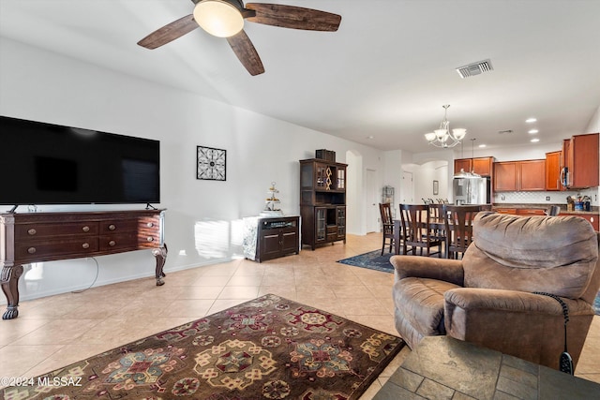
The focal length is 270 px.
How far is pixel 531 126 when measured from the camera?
5.83 metres

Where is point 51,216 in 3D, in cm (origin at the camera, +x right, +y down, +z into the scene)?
(-236, 16, 257)

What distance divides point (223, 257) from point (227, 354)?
284 cm

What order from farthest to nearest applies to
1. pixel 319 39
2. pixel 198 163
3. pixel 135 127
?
pixel 198 163 → pixel 135 127 → pixel 319 39

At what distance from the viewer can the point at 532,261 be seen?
1.66 m

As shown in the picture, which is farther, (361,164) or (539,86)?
(361,164)

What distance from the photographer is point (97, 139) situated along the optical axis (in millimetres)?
3066

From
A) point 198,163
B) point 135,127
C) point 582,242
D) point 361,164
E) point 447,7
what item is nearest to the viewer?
point 582,242

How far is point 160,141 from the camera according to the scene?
150 inches

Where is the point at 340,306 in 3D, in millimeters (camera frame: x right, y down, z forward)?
(404, 1058, 2688)

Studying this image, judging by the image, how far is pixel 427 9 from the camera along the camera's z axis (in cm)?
224

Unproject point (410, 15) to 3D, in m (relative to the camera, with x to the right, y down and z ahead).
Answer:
(0.94, -1.57, 2.31)

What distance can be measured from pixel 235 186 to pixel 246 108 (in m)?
1.40

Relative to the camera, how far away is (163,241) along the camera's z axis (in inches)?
134

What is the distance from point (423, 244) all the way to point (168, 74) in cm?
434

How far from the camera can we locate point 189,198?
163 inches

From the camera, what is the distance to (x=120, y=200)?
127 inches

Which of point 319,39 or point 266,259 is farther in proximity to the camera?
point 266,259

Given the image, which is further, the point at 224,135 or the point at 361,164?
the point at 361,164

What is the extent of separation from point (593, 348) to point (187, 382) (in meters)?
2.78

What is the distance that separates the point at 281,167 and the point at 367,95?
2.21 m

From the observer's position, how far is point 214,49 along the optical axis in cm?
287

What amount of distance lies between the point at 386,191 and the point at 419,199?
2.60m
